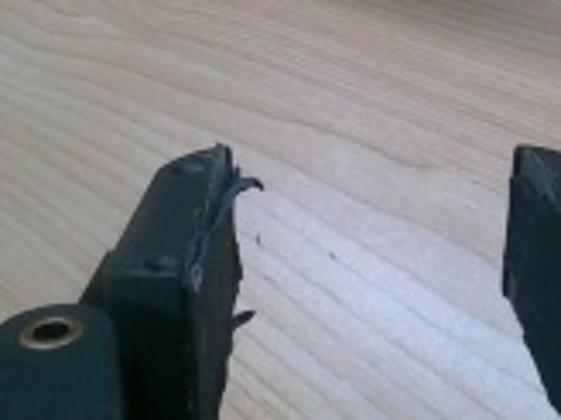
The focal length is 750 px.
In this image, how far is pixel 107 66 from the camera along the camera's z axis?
26.3cm

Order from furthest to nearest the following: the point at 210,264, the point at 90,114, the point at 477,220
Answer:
the point at 90,114, the point at 477,220, the point at 210,264

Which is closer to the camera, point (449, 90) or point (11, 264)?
point (449, 90)

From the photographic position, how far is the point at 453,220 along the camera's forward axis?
185 millimetres

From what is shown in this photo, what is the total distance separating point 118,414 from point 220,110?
178 millimetres

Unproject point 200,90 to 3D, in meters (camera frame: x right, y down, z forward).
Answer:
(-0.026, -0.039, 0.241)

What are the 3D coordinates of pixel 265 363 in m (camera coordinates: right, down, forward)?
(-0.003, 0.037, 0.183)

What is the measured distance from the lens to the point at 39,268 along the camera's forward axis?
0.224 metres

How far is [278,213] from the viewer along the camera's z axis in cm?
20.4

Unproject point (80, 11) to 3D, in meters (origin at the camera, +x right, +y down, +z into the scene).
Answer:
(-0.077, -0.077, 0.286)

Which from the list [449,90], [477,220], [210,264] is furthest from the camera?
[449,90]

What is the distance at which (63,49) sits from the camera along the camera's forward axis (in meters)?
0.278

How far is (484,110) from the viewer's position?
19.9 centimetres

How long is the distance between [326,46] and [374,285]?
8.6cm

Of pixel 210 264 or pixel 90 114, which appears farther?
pixel 90 114

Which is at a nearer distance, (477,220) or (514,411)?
(514,411)

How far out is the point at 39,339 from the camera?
72mm

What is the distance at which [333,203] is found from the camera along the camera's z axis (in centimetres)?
20.0

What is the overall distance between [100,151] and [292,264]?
8.3 centimetres

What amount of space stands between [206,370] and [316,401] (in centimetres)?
9.8

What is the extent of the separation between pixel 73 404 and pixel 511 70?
172 millimetres

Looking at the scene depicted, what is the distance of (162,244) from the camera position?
78 millimetres
